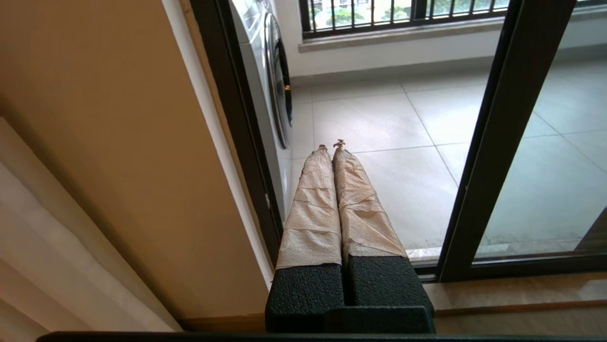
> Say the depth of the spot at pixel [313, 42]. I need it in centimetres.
Somewhere near 199cm.
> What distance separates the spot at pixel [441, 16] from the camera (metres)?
Around 1.96m.
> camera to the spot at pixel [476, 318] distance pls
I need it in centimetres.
Depth: 89cm.
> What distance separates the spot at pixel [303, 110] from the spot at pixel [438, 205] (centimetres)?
roughly 103cm
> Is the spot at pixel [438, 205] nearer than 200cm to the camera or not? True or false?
True
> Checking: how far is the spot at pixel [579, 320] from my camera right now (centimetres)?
85cm or so.
